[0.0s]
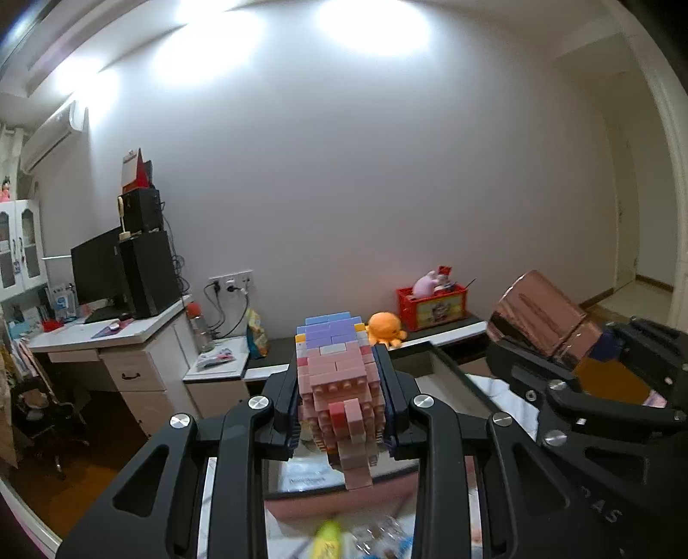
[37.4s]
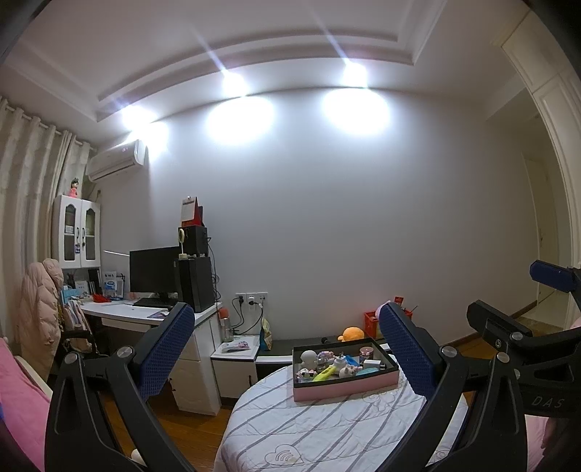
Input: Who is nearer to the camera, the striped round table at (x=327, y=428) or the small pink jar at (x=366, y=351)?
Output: the striped round table
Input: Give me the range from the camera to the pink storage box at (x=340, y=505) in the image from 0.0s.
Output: about 197 mm
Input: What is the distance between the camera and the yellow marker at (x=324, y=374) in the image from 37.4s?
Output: about 498 mm
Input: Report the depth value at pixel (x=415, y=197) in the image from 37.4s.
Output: about 1624 mm
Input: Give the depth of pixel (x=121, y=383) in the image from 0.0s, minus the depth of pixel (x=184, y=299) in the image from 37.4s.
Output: -548 mm
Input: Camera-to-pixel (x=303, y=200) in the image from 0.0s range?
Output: about 1247 mm
